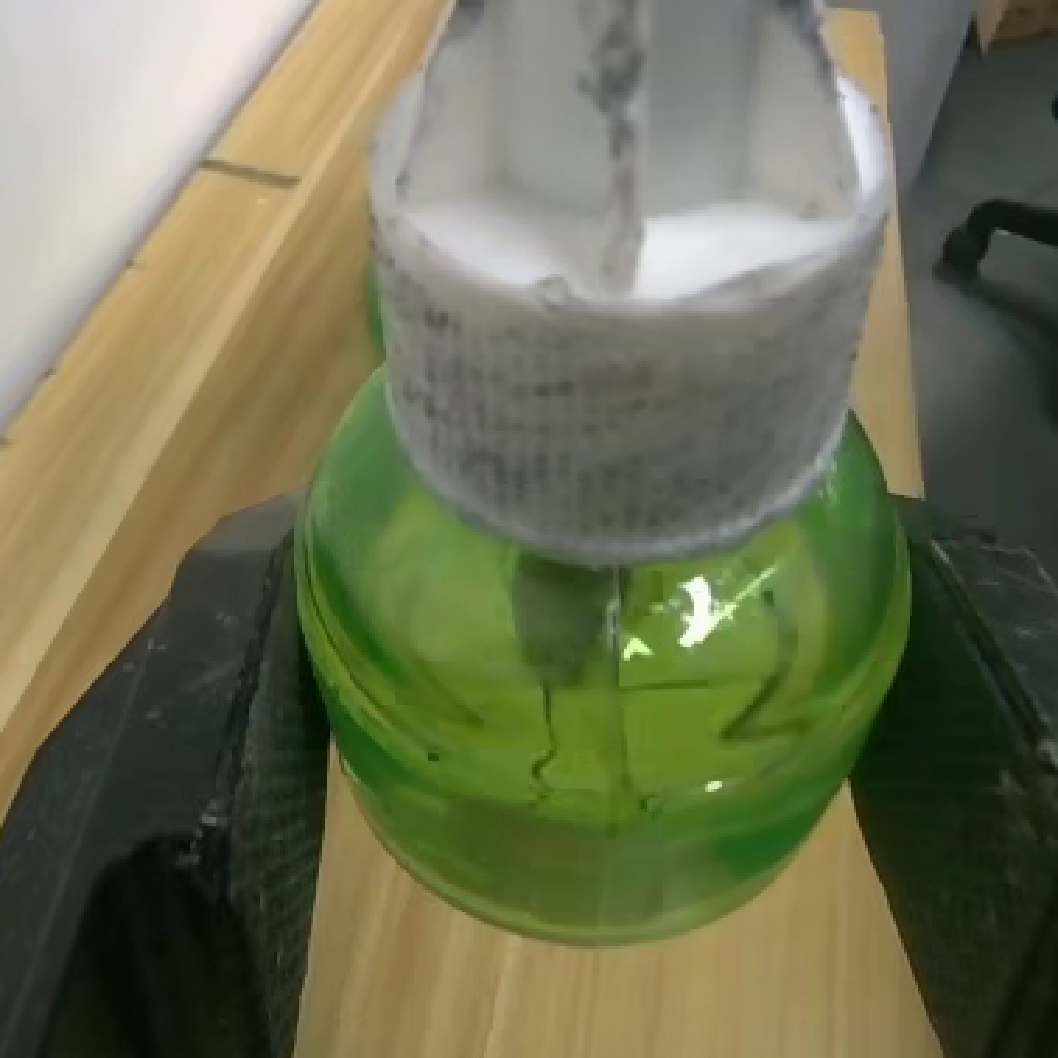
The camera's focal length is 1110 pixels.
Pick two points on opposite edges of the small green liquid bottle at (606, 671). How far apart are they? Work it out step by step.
Physical size ≈ 3.7 cm
Edge pixels: (310, 642), (881, 699)
Size in pixels = √((881 - 310)² + (699 - 642)²) = 574 px
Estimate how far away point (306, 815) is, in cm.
7.3
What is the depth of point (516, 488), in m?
0.06
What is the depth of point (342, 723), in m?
0.07
